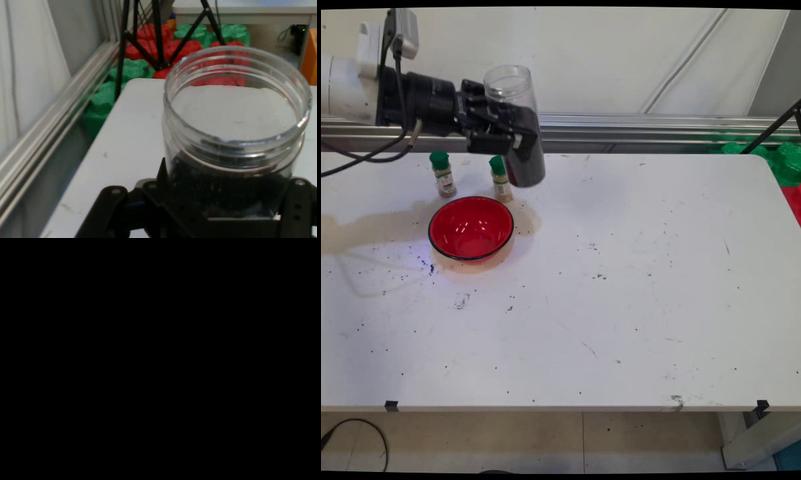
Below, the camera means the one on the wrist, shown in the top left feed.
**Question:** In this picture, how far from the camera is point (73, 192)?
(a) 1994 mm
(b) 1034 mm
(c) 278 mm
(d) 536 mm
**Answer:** (d)

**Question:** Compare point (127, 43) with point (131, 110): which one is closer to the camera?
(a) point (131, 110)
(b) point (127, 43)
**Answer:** (a)

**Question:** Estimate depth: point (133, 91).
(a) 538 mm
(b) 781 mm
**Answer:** (b)

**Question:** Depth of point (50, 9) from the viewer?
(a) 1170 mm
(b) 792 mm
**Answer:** (b)

